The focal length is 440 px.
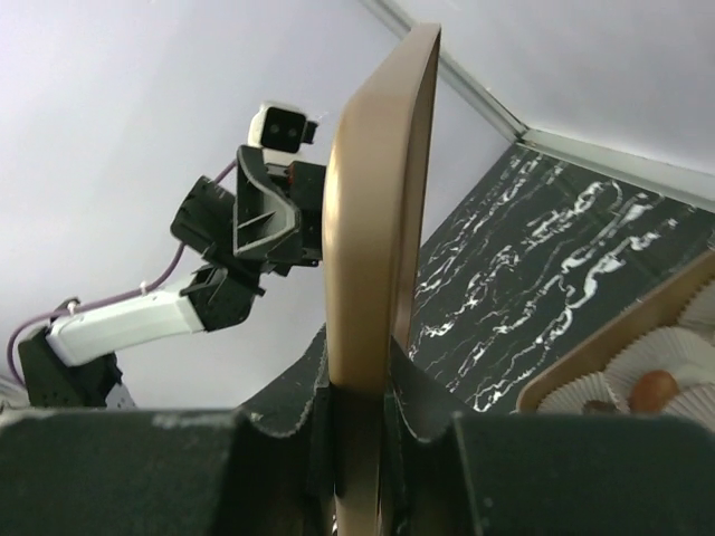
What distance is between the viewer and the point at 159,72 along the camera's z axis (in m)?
0.704

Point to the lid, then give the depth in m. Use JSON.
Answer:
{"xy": [374, 201], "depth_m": 0.078}

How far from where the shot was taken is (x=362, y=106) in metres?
0.084

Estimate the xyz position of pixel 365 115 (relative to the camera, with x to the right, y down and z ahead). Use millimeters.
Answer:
(1, -30, 82)

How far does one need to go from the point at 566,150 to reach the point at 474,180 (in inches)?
7.64

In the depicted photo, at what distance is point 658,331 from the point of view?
0.302 meters

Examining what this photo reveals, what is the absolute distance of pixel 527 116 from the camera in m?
0.696

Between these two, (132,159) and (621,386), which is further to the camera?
(132,159)

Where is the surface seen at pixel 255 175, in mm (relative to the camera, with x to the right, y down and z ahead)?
(-88, -80, 362)

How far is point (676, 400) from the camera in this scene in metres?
0.266

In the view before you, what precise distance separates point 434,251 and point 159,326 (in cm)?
44.0

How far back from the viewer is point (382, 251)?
0.080 m

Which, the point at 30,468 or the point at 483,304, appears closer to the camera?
the point at 30,468

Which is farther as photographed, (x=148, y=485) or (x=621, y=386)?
(x=621, y=386)

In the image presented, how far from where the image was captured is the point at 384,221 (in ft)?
0.257

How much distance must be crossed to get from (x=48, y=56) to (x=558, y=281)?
81.5cm

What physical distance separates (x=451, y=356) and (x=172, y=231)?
350mm

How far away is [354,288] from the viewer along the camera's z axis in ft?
0.272
